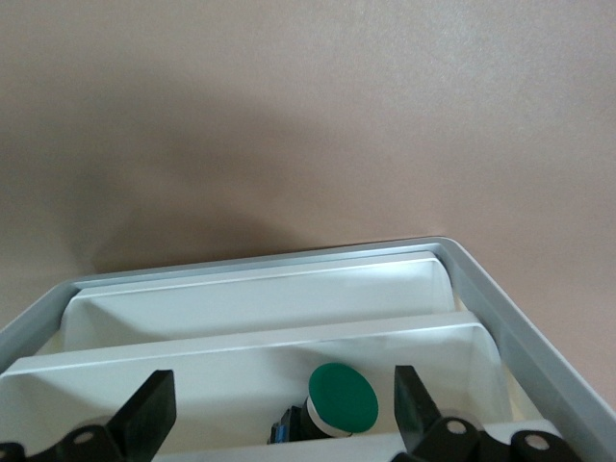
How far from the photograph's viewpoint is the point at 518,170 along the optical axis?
245mm

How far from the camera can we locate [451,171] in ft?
0.806

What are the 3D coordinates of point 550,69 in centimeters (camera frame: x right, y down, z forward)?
(14.2, -9.8, 21.9)

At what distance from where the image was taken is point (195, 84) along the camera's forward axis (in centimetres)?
22.4

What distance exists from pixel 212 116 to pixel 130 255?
0.121 metres

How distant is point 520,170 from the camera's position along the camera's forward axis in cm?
24.5

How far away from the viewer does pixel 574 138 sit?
0.774ft

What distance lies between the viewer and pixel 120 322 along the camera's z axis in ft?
0.864

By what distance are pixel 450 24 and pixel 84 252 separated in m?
0.287

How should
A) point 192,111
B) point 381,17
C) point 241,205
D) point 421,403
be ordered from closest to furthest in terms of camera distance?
point 421,403 → point 381,17 → point 192,111 → point 241,205

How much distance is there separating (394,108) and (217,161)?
0.117m

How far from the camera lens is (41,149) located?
241 mm

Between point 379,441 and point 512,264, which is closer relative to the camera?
point 379,441

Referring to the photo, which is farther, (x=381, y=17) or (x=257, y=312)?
(x=257, y=312)

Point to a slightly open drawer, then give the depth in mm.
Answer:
(241,338), 198 mm

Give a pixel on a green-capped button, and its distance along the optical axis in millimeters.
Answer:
(342, 400), 183 millimeters

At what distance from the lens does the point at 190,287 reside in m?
0.255

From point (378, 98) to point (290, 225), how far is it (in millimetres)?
101

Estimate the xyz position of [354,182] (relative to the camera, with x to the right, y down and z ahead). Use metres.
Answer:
(0.029, -0.035, 0.249)
